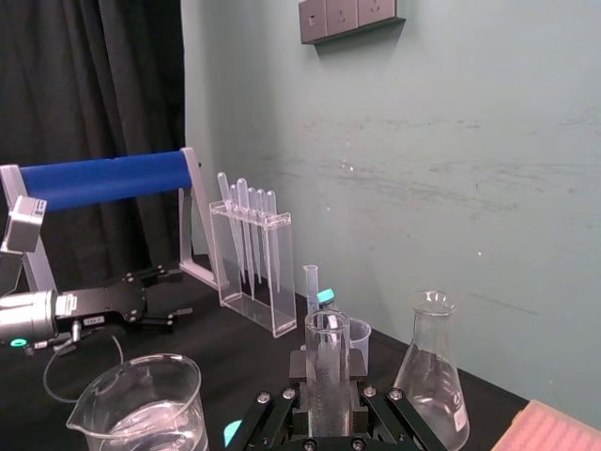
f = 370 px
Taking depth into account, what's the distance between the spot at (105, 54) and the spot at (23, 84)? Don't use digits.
twenty-nine centimetres
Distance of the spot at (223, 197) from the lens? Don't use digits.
sixty-four centimetres
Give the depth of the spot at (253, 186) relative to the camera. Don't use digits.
one hundred twenty-nine centimetres
